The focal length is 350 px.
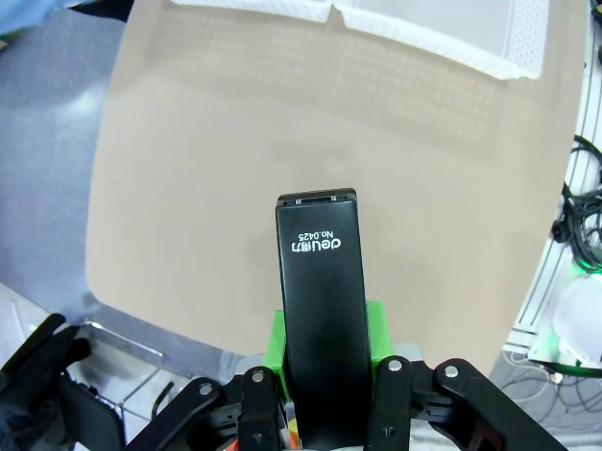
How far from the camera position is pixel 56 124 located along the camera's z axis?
1.37m

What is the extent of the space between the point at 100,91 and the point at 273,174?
1.39m

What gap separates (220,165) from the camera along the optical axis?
393mm

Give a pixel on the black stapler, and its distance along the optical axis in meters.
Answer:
(323,313), 0.113 meters

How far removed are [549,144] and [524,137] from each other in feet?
0.13

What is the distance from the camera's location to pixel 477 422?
79 millimetres

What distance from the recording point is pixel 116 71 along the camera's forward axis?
1.252ft

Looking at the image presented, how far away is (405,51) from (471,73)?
8.1cm

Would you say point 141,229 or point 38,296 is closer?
point 141,229

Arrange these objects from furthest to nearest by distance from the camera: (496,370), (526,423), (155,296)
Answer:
(496,370), (155,296), (526,423)

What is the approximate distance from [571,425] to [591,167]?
187.4 centimetres

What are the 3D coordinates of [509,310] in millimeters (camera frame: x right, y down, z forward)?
(270, 109, 387)

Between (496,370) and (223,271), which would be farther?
(496,370)

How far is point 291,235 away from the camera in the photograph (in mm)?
115

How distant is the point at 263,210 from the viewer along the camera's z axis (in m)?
0.40

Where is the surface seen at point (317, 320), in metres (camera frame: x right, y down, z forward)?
(0.005, 0.032, 0.113)

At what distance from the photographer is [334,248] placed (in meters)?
0.11

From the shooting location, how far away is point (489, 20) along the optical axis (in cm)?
31.9
